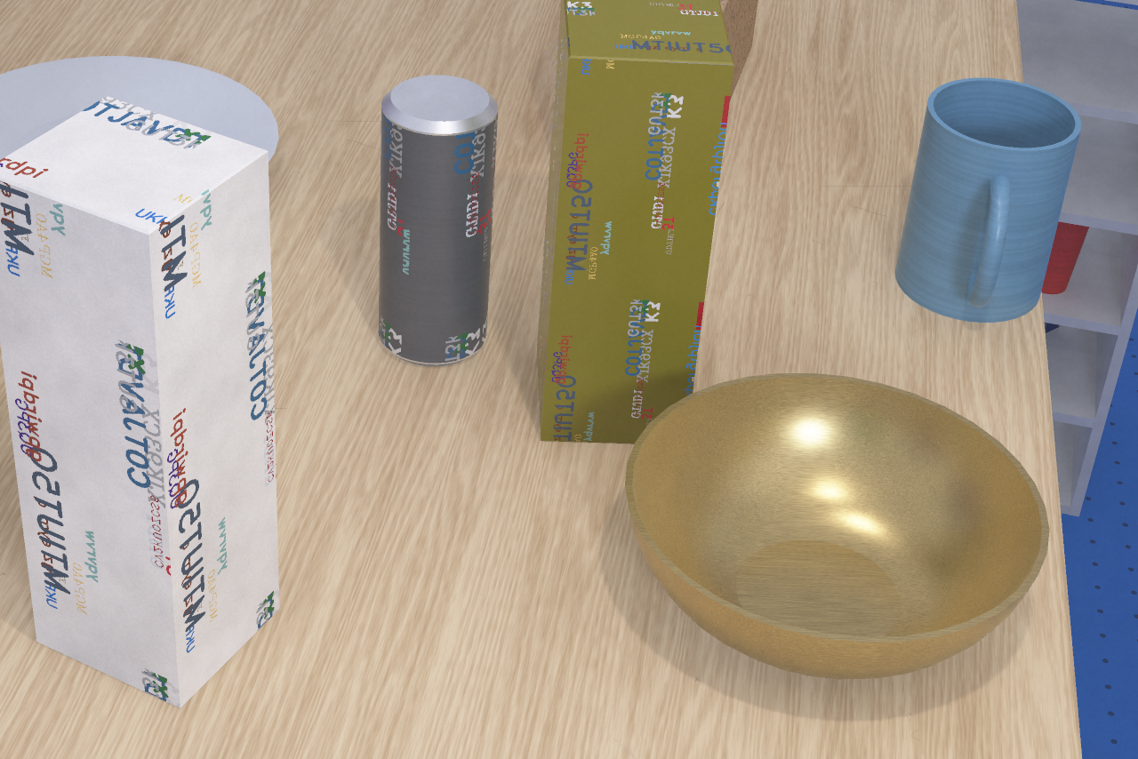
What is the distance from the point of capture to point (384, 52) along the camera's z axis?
1.229 m

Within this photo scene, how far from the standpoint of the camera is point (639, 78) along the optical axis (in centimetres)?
81.1

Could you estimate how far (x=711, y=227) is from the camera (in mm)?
853

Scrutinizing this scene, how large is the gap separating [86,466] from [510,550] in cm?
20.7

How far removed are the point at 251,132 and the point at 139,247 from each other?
1.551ft

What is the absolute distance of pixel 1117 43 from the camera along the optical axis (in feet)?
7.242

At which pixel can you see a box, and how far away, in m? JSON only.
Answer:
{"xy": [141, 391], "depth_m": 0.681}

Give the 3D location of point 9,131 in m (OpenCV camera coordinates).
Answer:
(-0.312, -0.139, 1.106)

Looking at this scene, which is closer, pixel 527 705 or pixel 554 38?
pixel 527 705

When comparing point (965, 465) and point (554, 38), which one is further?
point (554, 38)

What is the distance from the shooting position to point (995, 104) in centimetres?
103.4

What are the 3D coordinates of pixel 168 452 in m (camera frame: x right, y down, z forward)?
(-0.140, 0.026, 0.696)

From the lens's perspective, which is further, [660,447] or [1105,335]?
[1105,335]

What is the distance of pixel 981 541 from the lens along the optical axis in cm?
84.0

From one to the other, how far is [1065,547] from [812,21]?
46.63 inches

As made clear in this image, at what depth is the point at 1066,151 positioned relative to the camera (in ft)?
3.214

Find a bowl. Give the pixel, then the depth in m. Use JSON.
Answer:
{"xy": [834, 523], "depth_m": 0.875}

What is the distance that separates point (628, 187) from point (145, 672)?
281 mm

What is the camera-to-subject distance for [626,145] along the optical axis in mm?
829
